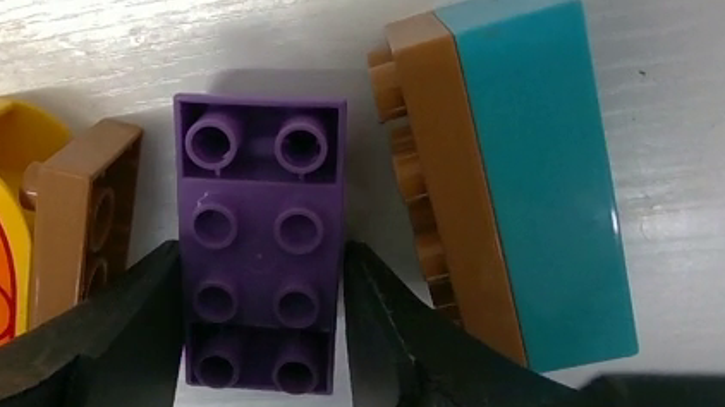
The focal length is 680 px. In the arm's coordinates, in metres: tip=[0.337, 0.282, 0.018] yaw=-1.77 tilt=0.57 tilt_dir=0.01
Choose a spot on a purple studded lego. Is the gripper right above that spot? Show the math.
Purple studded lego: pixel (258, 160)
Where the gripper would land: (263, 260)
Error right in the image ≈ 0.002 m
Error up in the image ≈ 0.028 m
Image right, in the arm's axes = (cos(yaw), sin(yaw)) = (cos(-1.77), sin(-1.77)) = (-0.198, -0.980)
Image up, in the arm's axes = (-sin(yaw), cos(yaw)) = (0.980, -0.198)
Move = error right × image right + error up × image up = 0.002 × (-0.198, -0.980) + 0.028 × (0.980, -0.198) = (0.027, -0.008) m
Goal = tip + move = (0.337, 0.282) + (0.027, -0.008) = (0.364, 0.274) m
Length of the move = √(0.027² + (-0.008)²) = 0.028 m
Lined up (within 0.02 m)? 0.028 ≥ 0.02, so no
